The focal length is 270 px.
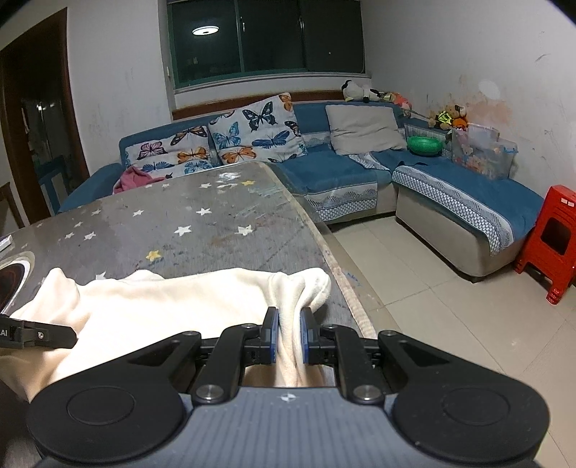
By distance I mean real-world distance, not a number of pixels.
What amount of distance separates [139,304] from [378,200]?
1.540m

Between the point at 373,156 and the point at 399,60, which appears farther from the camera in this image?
the point at 399,60

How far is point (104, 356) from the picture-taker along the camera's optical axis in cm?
14.8

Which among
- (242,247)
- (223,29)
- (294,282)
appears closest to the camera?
(294,282)

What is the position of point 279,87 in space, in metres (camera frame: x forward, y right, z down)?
(2.177, -0.088, -1.515)

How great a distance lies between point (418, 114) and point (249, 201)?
87.05 inches

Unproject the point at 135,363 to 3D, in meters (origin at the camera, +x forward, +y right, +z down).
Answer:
(0.063, -0.044, 0.033)

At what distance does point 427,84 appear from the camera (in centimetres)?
173.7

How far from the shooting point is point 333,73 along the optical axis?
7.615 feet

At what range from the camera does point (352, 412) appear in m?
0.049

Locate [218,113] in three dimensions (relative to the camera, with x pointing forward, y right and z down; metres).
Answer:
(1.859, -0.549, -1.064)

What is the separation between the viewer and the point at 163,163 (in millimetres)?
1550

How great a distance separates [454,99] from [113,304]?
230.6 centimetres

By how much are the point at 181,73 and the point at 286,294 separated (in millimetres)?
2767

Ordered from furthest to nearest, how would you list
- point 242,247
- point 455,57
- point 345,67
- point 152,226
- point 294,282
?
point 345,67, point 455,57, point 152,226, point 242,247, point 294,282

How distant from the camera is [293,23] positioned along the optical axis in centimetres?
204.5

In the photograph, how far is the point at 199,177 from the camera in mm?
531

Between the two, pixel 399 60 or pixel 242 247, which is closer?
pixel 242 247

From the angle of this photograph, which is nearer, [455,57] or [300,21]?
[455,57]

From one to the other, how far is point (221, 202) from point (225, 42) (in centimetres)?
258.9

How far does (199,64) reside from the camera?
204.8 cm

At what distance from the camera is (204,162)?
1.618 m

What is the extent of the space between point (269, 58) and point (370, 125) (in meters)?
1.345
